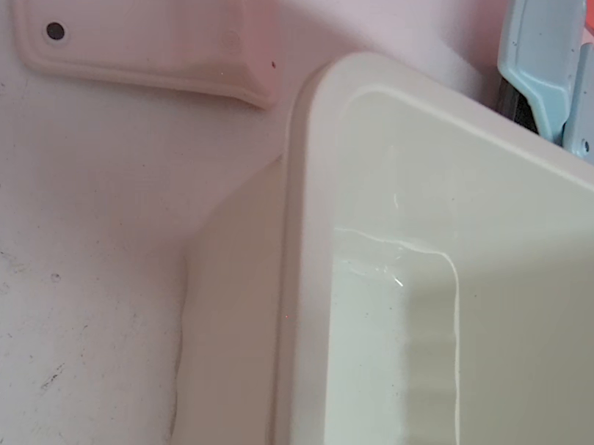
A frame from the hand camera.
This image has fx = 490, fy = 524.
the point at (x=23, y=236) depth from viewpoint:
0.22 meters
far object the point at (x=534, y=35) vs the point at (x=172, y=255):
the point at (x=534, y=35)
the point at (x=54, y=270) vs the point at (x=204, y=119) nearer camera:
the point at (x=54, y=270)
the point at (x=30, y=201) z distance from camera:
0.22 meters
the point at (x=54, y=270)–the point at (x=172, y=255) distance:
0.06 meters
